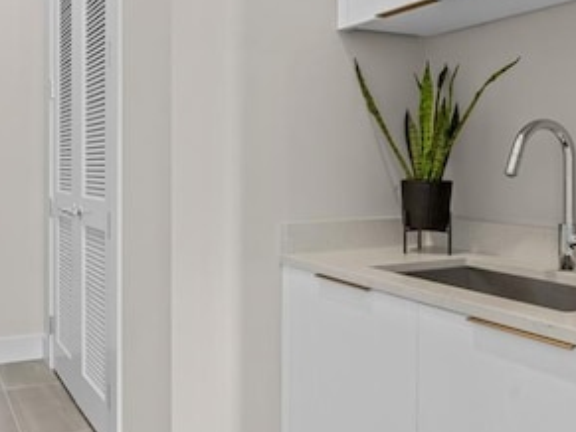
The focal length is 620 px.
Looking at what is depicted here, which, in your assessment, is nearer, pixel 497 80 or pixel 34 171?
pixel 497 80

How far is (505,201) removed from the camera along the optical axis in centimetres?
203

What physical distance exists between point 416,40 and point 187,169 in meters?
0.96

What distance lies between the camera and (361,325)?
5.32 feet

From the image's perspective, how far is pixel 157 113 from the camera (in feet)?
5.74

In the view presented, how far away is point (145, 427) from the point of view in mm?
1908

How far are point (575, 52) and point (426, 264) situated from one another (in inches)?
26.6

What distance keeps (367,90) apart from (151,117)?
0.68m

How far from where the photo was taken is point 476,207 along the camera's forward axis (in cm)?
212

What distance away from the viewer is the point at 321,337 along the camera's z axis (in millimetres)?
1751

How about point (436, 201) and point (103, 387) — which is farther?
point (103, 387)

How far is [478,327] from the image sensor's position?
1344mm

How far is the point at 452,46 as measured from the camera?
2.12 m

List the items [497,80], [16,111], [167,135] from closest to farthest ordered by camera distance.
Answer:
[167,135], [497,80], [16,111]

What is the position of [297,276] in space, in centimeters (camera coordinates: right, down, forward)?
(2, 17, 183)

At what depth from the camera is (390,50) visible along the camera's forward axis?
2.11 metres

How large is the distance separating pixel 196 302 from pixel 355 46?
0.94m

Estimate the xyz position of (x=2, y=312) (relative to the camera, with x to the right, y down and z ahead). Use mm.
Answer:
(-1530, 526, 3167)

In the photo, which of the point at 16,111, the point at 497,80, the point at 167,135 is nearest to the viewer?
the point at 167,135

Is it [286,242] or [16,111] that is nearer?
[286,242]

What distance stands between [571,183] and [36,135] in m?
2.56

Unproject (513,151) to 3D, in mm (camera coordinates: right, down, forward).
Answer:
(510, -157, 1609)

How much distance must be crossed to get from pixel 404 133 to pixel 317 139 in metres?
0.33
